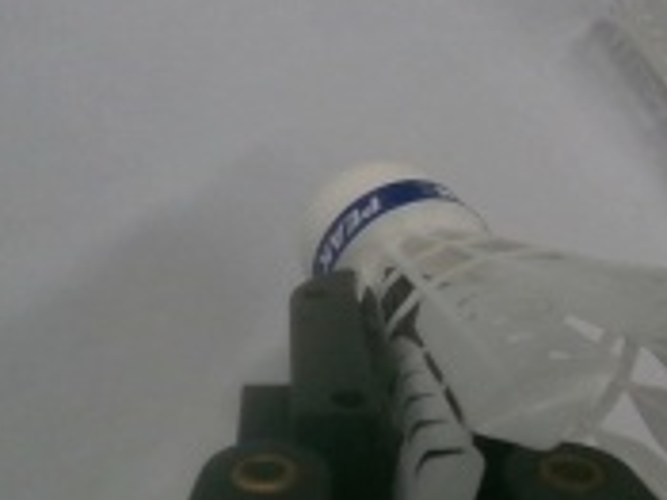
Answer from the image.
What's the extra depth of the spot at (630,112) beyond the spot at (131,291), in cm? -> 6.7 cm.
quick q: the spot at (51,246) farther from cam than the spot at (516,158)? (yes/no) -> No.
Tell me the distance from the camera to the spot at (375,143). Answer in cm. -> 18.8 cm.
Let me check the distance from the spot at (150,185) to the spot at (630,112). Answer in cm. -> 12.8 cm.
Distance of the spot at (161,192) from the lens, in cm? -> 16.5 cm.
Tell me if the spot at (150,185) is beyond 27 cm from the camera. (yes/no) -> No.
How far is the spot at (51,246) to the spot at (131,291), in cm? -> 1.7 cm.
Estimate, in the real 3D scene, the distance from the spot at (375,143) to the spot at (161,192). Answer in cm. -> 5.1 cm.
